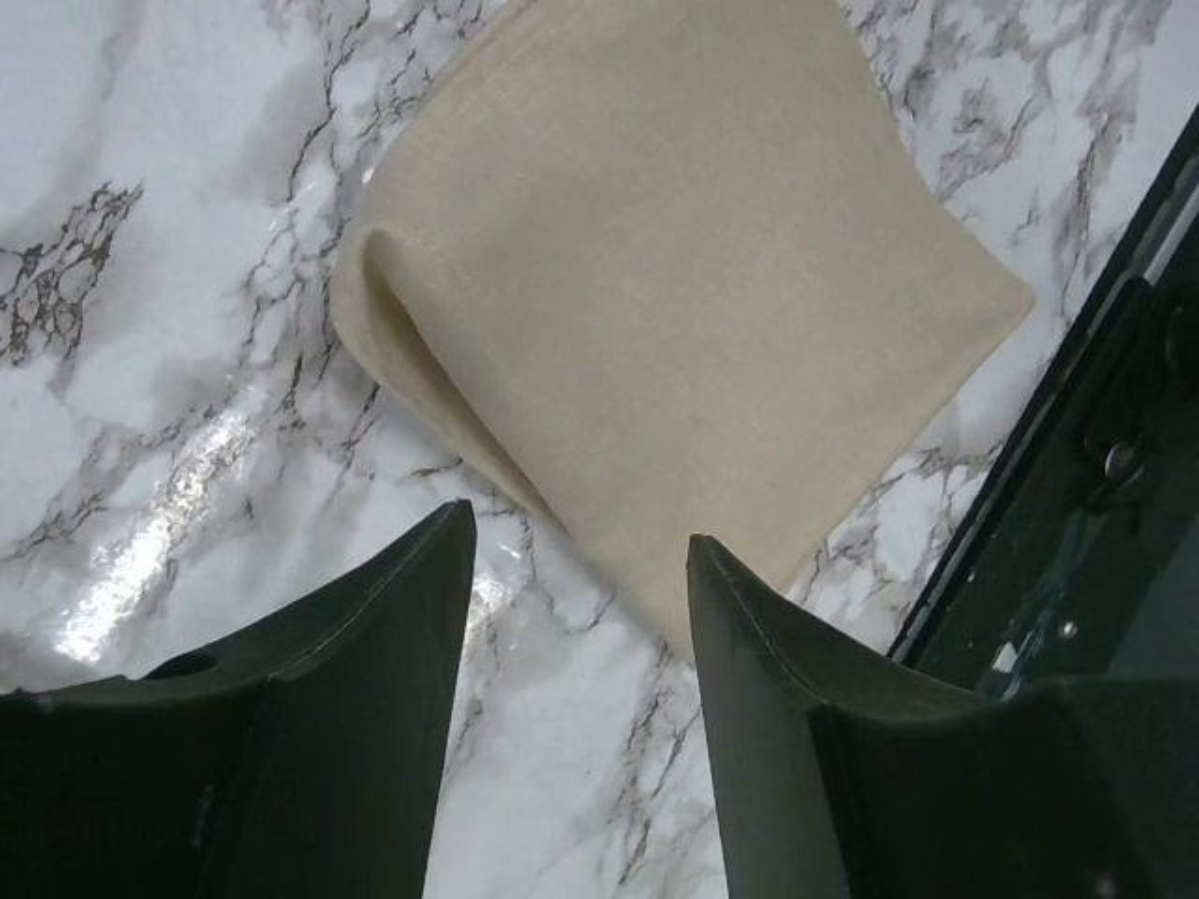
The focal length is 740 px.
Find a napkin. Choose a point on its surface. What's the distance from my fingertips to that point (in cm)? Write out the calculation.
Where the fingertips would meet: pixel (572, 551), depth ≈ 14.9 cm
Napkin: pixel (675, 281), depth ≈ 31.5 cm
Ahead = object depth − fingertip depth = 31.5 − 14.9 = 16.6 cm
Right of the fingertips ≈ 3.7 cm
Down from the fingertips ≈ -9.4 cm
Distance = √(ahead² + right² + down²) = √(16.6² + 3.7² + (-9.4)²) = 19.4 cm
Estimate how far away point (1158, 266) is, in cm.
41.9
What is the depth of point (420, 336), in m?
0.25
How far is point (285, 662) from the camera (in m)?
0.08
